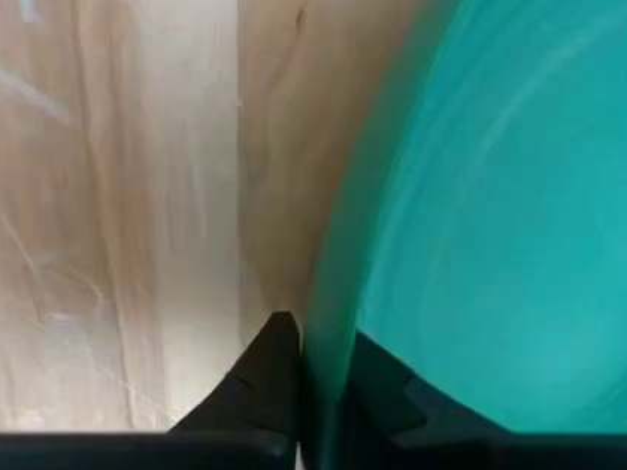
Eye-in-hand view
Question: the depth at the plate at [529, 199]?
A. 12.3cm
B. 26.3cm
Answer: A

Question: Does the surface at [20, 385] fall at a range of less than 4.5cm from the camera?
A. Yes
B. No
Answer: B

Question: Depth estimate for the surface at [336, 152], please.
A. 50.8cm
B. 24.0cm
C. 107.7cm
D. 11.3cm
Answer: D

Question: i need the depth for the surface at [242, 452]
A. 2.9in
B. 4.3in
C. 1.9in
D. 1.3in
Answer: D

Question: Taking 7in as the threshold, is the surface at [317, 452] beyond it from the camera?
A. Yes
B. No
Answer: B

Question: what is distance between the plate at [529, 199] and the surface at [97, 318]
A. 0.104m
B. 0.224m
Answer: A

